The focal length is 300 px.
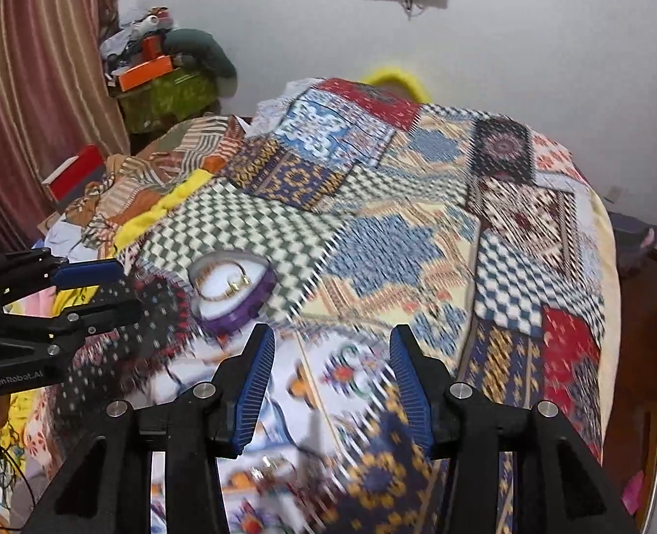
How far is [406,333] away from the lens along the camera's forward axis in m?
0.11

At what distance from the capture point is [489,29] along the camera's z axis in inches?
31.02

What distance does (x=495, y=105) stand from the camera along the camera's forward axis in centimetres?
102.8

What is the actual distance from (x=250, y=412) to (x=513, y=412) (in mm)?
77

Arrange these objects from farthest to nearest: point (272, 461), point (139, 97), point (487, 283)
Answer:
point (139, 97), point (487, 283), point (272, 461)

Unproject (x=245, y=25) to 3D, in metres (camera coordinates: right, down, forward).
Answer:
(-0.428, -1.230, 1.139)

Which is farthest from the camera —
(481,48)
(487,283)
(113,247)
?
(481,48)

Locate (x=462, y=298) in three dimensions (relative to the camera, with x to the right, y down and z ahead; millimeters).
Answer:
(135, 32, 283)

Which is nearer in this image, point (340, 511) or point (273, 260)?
point (340, 511)

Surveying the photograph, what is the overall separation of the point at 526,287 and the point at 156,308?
43.8cm

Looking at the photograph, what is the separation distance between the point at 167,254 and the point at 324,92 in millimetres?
479

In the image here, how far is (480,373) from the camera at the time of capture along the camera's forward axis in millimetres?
237

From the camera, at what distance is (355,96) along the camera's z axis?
2.023 feet

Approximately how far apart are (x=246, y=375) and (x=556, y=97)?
4.733ft

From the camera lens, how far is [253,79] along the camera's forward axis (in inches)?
54.62

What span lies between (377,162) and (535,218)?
310 mm

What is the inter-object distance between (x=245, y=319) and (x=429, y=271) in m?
0.19

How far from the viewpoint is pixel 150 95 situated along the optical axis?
1.14 meters

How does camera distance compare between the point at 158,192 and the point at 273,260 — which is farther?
the point at 158,192

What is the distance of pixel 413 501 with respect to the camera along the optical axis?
0.509 ft

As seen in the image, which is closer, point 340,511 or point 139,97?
point 340,511

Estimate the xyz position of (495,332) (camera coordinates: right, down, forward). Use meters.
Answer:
(0.167, 0.067, 0.266)

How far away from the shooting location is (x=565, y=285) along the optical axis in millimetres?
329
